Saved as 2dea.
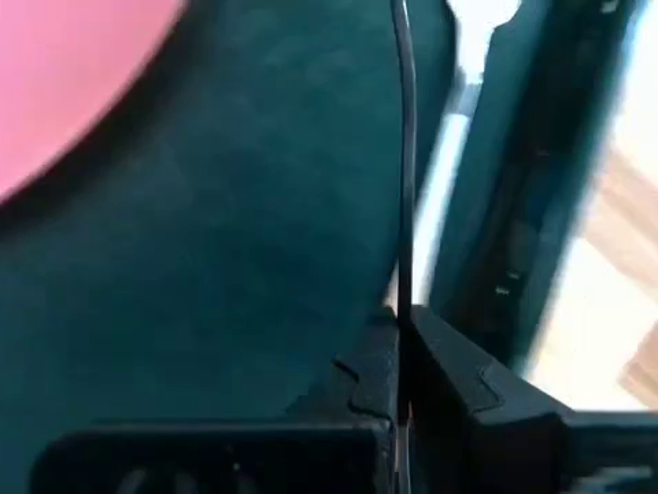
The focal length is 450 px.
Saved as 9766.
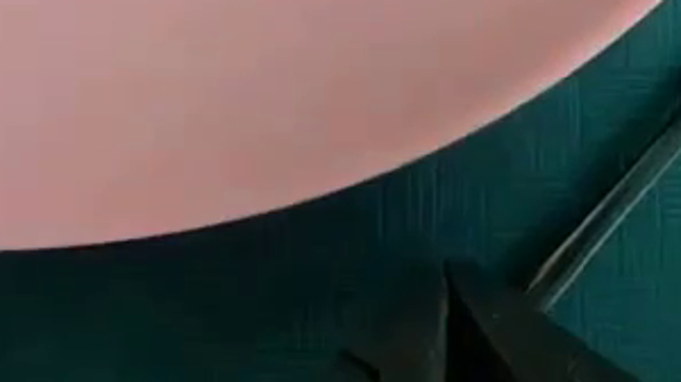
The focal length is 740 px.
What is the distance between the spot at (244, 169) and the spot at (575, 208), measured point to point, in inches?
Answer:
2.3 in
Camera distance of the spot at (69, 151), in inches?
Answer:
3.5 in
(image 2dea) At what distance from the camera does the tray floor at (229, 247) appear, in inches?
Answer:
4.9 in
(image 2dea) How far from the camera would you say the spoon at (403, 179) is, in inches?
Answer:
5.2 in
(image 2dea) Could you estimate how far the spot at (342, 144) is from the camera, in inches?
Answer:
5.0 in
